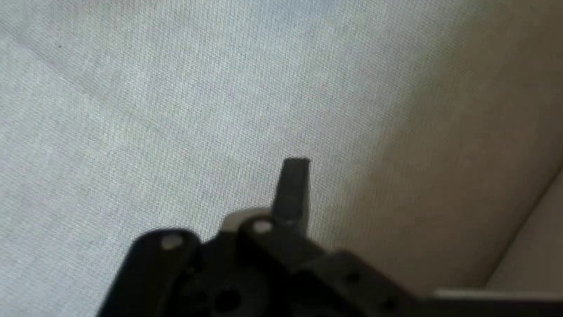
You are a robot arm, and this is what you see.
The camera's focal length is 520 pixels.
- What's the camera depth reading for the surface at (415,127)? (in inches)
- It's roughly 13.8 inches from the lens.
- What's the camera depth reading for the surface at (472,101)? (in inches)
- It's roughly 13.7 inches from the lens.
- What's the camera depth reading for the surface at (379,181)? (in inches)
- It's roughly 13.9 inches from the lens.
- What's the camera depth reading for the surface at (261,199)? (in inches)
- It's roughly 14.0 inches from the lens.
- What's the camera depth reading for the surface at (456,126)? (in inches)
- It's roughly 13.8 inches from the lens.
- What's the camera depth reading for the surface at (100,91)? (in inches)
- It's roughly 14.1 inches from the lens.
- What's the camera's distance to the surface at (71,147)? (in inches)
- Close to 14.1 inches.
